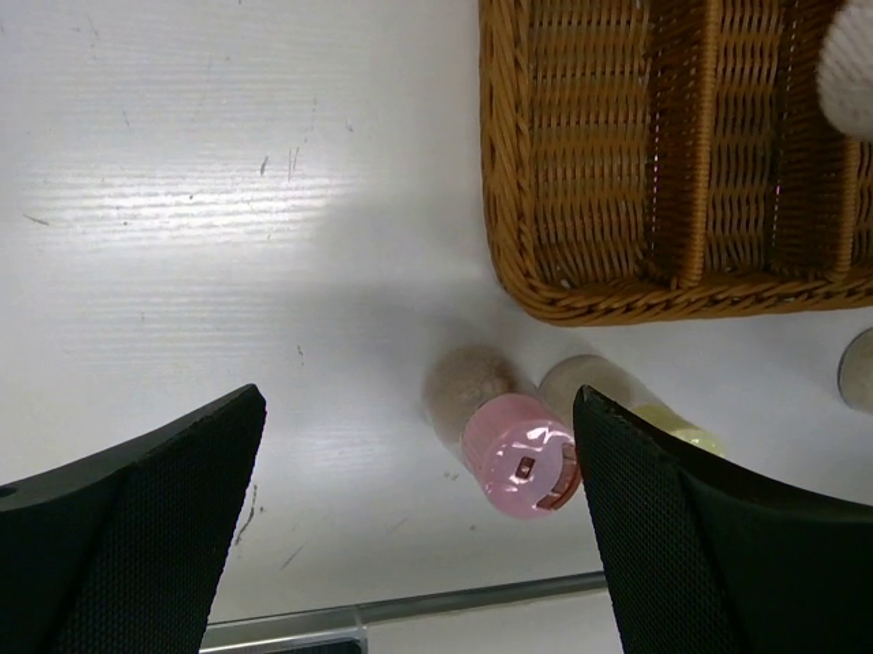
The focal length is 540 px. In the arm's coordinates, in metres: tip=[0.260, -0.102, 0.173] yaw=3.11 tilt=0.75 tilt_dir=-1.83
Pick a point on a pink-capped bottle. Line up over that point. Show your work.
Pink-capped bottle: pixel (489, 416)
Going straight down, the gripper lands at: (369, 317)
Error right in the image: about 0.045 m
Error up in the image: about -0.034 m
Image right, in the arm's axes = (cos(yaw), sin(yaw)) = (cos(3.11), sin(3.11)) = (-1.000, 0.032)
Image up, in the arm's axes = (-sin(yaw), cos(yaw)) = (-0.032, -1.000)
Move = error right * image right + error up * image up = 0.045 * (-1.000, 0.032) + (-0.034) * (-0.032, -1.000) = (-0.044, 0.035) m
New position = tip + move = (0.260, -0.102) + (-0.044, 0.035) = (0.216, -0.067) m
Distance to move = sqrt((-0.044)^2 + 0.035^2) = 0.056 m
Already lined up (within 0.02 m)? 0.056 >= 0.02, so no
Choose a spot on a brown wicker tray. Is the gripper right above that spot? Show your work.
Brown wicker tray: pixel (671, 177)
Going straight down, the gripper lands at: (369, 317)
Error right in the image: about 0.160 m
Error up in the image: about 0.078 m
Image right, in the arm's axes = (cos(yaw), sin(yaw)) = (cos(3.11), sin(3.11)) = (-1.000, 0.032)
Image up, in the arm's axes = (-sin(yaw), cos(yaw)) = (-0.032, -1.000)
Move = error right * image right + error up * image up = 0.160 * (-1.000, 0.032) + 0.078 * (-0.032, -1.000) = (-0.162, -0.073) m
New position = tip + move = (0.260, -0.102) + (-0.162, -0.073) = (0.098, -0.175) m
Distance to move = sqrt((-0.162)^2 + (-0.073)^2) = 0.178 m
Lined up (within 0.02 m)? 0.178 >= 0.02, so no
